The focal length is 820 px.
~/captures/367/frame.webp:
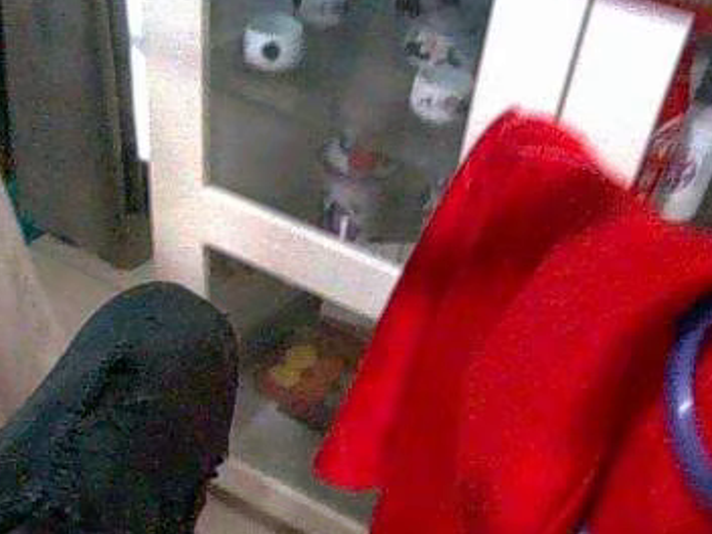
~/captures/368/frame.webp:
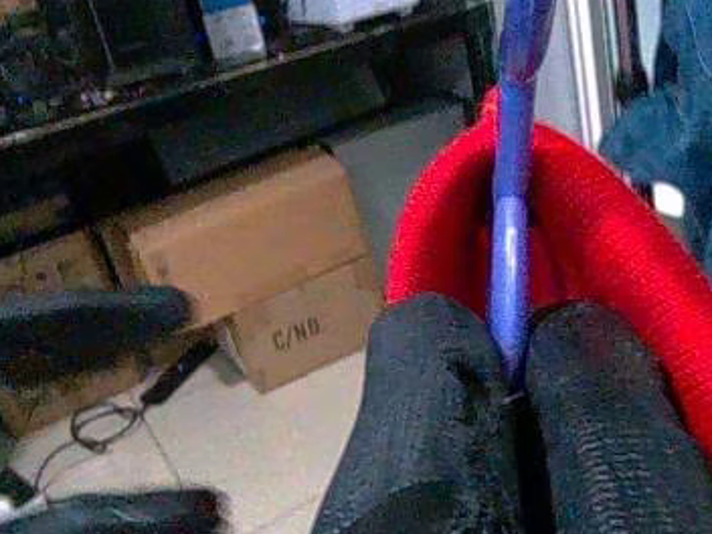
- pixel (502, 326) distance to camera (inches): 4
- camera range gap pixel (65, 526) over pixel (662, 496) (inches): 4
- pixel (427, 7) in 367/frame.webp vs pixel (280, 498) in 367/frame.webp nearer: pixel (427, 7) in 367/frame.webp
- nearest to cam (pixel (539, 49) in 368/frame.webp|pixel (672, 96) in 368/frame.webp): pixel (539, 49) in 368/frame.webp
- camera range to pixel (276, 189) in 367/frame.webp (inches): 32
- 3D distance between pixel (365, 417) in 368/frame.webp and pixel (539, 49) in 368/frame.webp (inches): 2
